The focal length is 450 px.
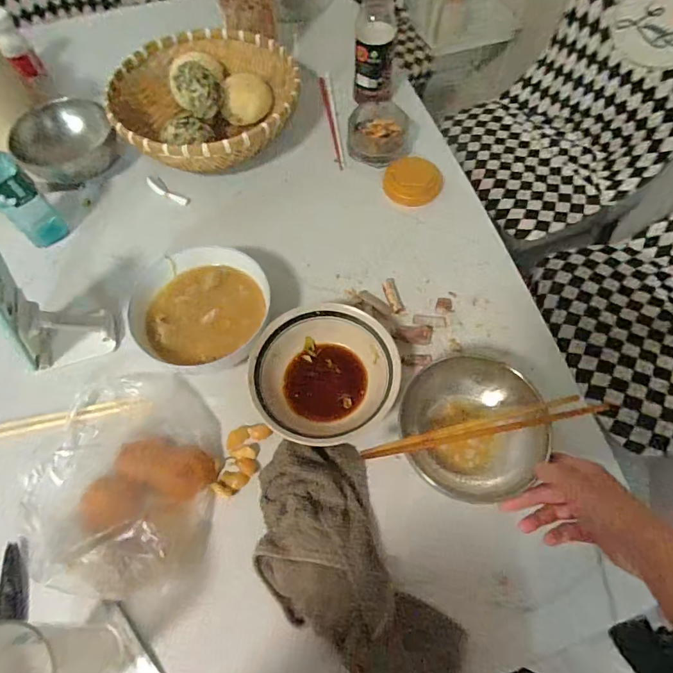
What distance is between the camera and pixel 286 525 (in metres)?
0.448

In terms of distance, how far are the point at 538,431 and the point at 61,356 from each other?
0.585 meters

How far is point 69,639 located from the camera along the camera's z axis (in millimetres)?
468

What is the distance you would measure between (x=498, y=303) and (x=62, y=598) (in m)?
0.628

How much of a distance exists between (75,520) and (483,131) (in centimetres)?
120.3

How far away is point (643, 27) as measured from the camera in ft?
3.103

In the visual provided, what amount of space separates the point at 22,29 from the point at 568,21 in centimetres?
140.7

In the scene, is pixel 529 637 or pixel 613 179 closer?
pixel 529 637

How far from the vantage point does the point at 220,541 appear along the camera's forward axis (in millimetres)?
493

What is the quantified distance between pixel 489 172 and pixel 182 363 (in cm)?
90.7

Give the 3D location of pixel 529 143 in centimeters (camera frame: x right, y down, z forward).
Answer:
(49.0, -49.1, 113.4)

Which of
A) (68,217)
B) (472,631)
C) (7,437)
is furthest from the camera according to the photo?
(68,217)

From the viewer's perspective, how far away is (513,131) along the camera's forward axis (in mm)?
1173

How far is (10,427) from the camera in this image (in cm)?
54.9

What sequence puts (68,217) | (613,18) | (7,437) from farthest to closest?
(613,18) → (68,217) → (7,437)

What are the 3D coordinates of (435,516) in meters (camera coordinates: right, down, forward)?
(0.106, 0.193, 0.482)

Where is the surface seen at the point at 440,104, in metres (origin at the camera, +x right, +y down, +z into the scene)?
(0.478, -1.064, 2.048)

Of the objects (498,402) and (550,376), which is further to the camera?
(550,376)

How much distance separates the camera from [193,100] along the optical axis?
2.283 feet

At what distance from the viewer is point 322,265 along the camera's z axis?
65.3 cm

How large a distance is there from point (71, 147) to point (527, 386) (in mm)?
772

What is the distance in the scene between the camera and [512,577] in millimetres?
463

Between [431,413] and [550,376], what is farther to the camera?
[550,376]
